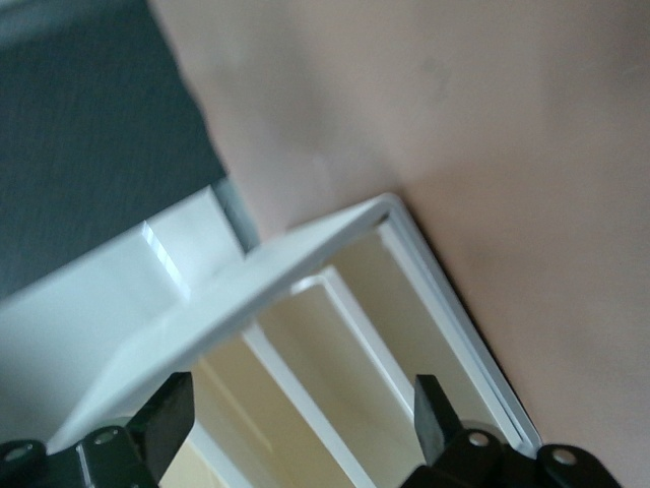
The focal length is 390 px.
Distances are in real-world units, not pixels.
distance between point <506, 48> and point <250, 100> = 13.3 inches
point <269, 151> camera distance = 19.8 inches
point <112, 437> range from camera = 4.1 inches
